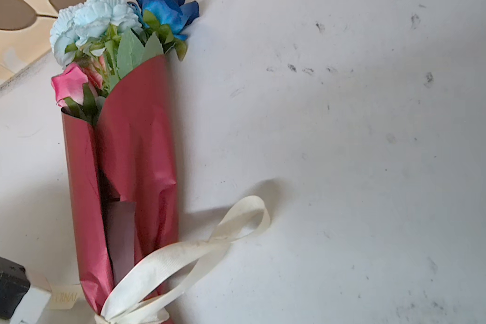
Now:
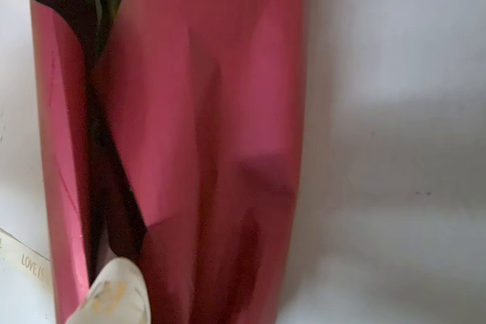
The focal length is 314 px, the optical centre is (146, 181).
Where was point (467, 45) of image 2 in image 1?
[222, 133]
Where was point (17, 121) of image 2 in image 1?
[9, 208]
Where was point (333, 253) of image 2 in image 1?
[199, 216]
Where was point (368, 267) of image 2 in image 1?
[210, 216]
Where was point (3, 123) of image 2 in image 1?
out of view
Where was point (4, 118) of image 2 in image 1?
out of view
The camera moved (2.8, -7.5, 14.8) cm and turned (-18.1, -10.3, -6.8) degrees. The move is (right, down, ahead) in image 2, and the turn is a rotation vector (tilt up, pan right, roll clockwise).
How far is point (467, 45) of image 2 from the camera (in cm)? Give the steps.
In image 1: (222, 133)
Lens distortion: small, but non-square pixels can throw off triangulation
Depth ≈ 9.8 cm
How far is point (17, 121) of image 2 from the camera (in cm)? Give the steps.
In image 1: (9, 208)
Lens distortion: small
With the camera's turn undone = (9, 208) rotated by (18.1, 10.3, 6.8) degrees = (73, 96)
Disparity in x = 73 - 17 = 56 px
Pixels from centre = 73 - 146 = -73 px
Depth = (focal length · move right - pixels from centre · move ahead) / disparity = (314 · 2.8 - (-73) · 14.8) / 56 = (879.2 - (-1080.4)) / 56 = 1959.6 / 56 = 35.0 cm
